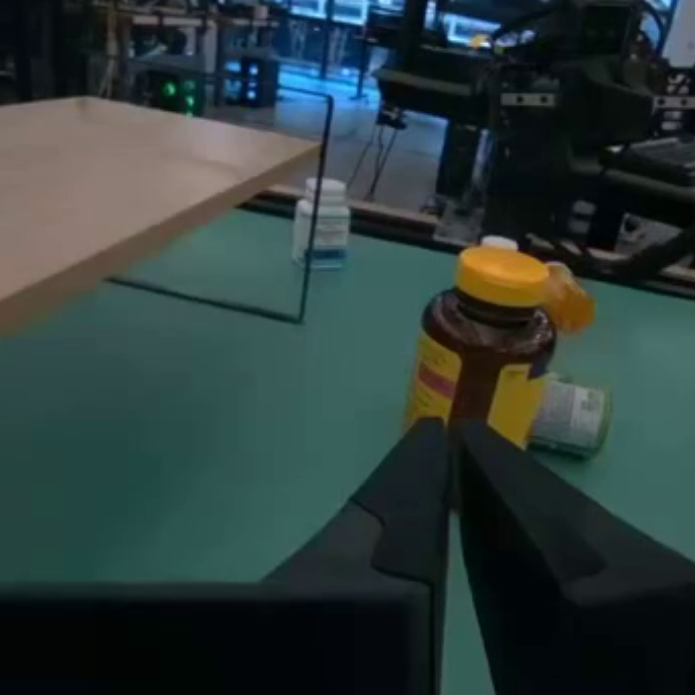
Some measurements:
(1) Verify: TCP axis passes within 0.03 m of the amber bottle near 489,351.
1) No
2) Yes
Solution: 1) No
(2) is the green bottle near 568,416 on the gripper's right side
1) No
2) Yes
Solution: 2) Yes
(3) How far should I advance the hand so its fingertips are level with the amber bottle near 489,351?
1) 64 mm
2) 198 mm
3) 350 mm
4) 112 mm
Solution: 2) 198 mm
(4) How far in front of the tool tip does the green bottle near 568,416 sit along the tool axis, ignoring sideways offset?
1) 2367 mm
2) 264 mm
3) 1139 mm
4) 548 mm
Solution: 2) 264 mm
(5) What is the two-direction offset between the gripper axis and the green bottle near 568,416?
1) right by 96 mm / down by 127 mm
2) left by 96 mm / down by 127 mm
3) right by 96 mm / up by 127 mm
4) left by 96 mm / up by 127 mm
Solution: 1) right by 96 mm / down by 127 mm
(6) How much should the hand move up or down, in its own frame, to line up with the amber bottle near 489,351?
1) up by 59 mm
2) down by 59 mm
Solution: 2) down by 59 mm
